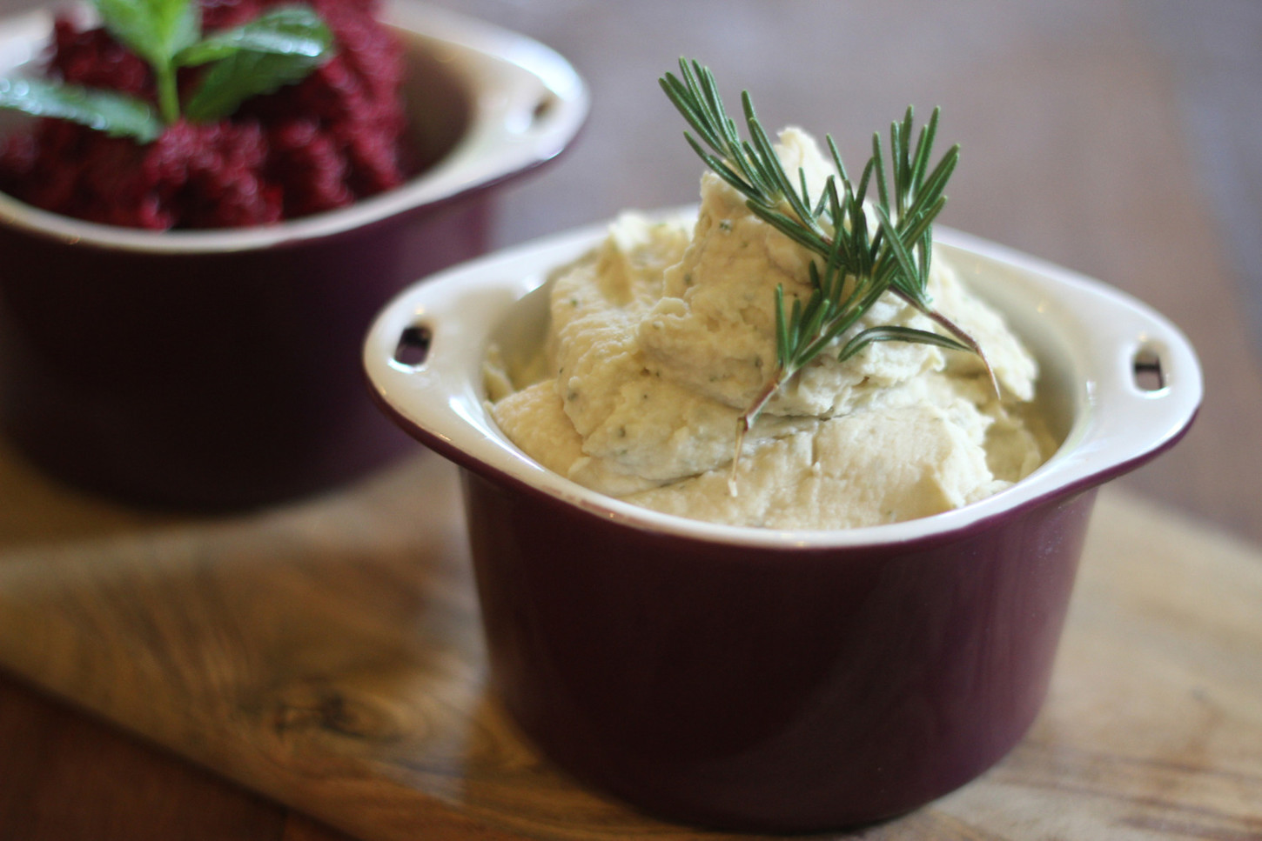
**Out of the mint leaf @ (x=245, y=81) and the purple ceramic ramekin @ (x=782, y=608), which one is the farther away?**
The mint leaf

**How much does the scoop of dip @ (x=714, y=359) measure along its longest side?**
8.5cm

